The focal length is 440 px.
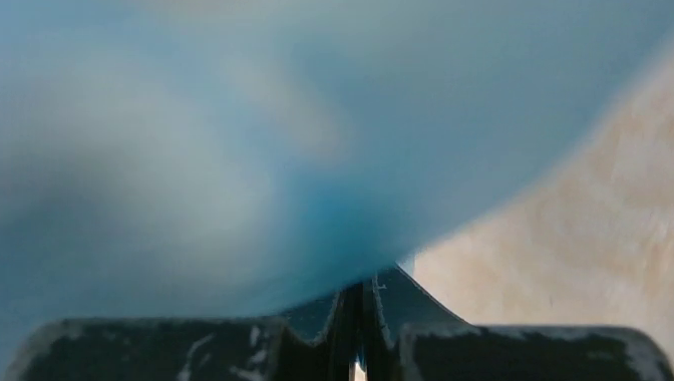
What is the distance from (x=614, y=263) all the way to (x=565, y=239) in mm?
28

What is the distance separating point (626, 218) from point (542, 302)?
67 millimetres

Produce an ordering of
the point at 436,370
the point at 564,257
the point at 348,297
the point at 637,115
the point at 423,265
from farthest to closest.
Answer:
the point at 423,265 → the point at 564,257 → the point at 637,115 → the point at 348,297 → the point at 436,370

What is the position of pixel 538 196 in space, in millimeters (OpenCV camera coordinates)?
(116, 3, 240)

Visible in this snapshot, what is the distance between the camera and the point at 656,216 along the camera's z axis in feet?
0.696

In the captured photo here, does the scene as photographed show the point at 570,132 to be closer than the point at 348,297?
No

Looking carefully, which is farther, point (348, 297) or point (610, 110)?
point (610, 110)

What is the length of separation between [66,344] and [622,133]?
25.2 cm

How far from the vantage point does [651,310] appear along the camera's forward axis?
21.9 centimetres

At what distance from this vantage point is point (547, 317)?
0.245 meters

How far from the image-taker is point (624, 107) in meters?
0.213

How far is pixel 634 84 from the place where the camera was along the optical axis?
0.688ft

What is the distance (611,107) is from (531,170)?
53mm

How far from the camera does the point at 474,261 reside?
0.262 metres

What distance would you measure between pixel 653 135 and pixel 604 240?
0.060 m

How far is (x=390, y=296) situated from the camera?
87 millimetres

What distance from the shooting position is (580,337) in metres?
0.032

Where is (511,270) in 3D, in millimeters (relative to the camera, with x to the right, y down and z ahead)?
(104, 47, 252)

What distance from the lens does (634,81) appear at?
209 millimetres

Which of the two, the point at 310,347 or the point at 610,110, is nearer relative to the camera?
the point at 310,347

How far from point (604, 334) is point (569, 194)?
227 millimetres

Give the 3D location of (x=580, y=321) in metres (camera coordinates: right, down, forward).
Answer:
(0.138, 0.074, 0.237)

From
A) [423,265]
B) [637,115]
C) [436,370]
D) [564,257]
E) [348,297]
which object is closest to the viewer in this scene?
[436,370]
